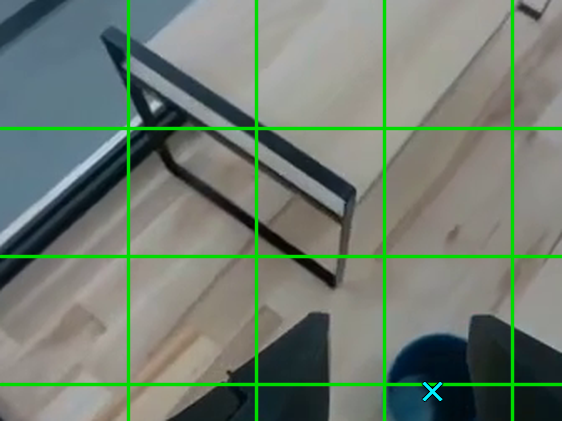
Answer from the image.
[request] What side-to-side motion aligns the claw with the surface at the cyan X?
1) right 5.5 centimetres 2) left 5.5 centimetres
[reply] 1) right 5.5 centimetres
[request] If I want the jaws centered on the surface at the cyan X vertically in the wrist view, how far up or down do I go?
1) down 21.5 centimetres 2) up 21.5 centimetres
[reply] 1) down 21.5 centimetres
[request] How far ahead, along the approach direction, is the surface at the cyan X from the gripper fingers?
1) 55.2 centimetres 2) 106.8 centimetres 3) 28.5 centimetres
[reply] 3) 28.5 centimetres
